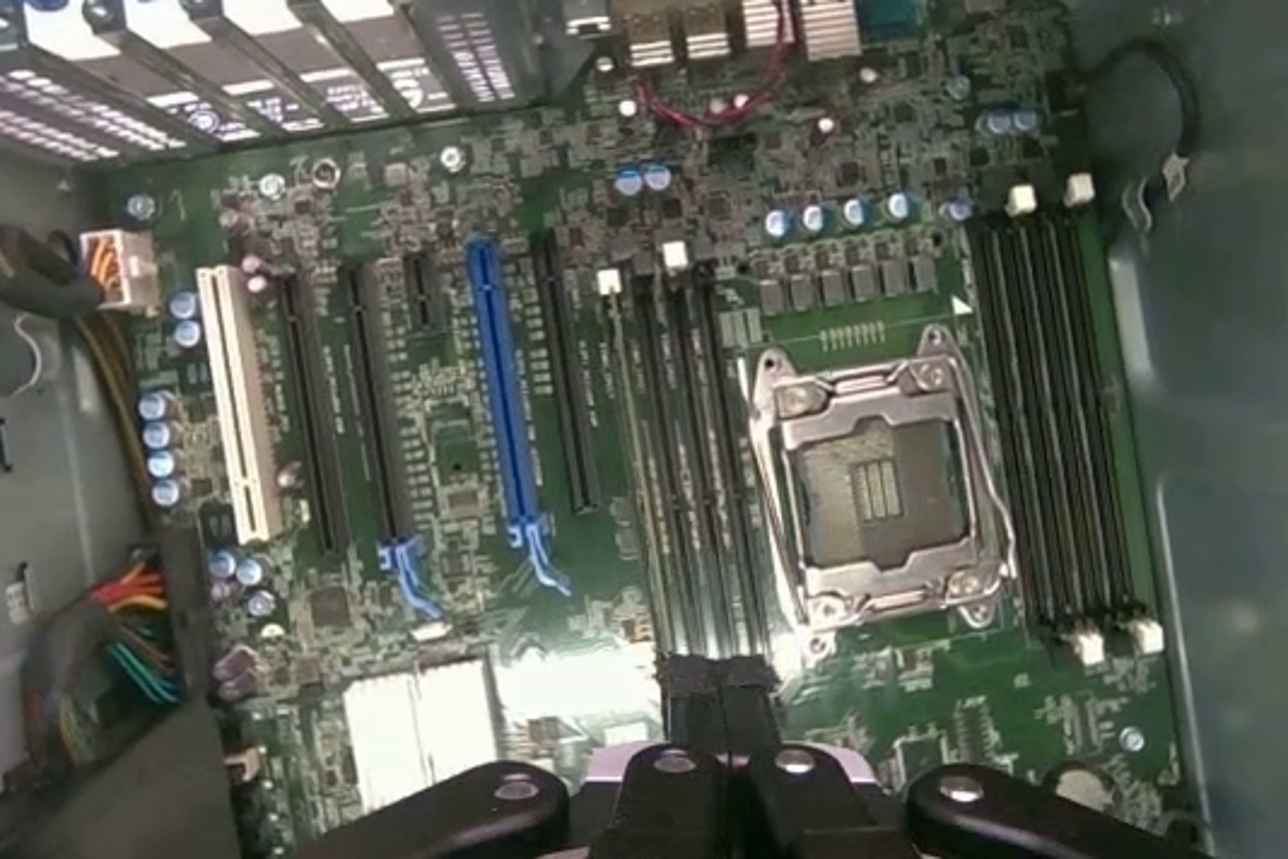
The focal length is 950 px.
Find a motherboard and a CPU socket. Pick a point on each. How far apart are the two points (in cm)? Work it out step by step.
Motherboard: at (534, 401), depth ~ 31.3 cm
CPU socket: at (888, 515), depth ~ 31.7 cm
Offset across the image ~ 12.4 cm
Depth offset = 31.7 - 31.3 = 0.4 cm
Total distance = sqrt(offset across the image**2 + depth offset**2) = sqrt(12.4**2 + 0.4**2) = 12.4 cm
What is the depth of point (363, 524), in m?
0.31
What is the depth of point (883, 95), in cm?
32.2
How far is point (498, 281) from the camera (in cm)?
30.6
